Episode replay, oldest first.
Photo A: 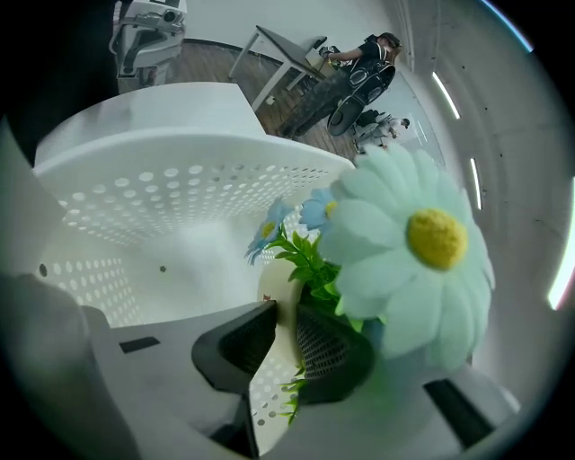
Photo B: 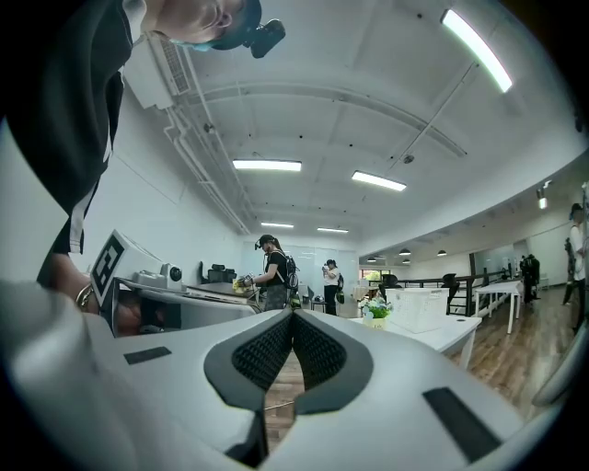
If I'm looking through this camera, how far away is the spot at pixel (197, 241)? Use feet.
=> 10.2 ft
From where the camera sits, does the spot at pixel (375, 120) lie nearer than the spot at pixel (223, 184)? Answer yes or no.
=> yes
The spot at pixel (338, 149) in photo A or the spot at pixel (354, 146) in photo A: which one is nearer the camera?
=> the spot at pixel (338, 149) in photo A
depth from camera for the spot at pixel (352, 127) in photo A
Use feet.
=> 11.1 ft
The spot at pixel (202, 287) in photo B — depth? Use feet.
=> 5.0 ft
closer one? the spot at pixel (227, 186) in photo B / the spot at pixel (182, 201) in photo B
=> the spot at pixel (182, 201) in photo B
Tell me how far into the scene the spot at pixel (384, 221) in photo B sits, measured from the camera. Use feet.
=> 15.1 ft
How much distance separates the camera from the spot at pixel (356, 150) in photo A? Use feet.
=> 10.3 ft
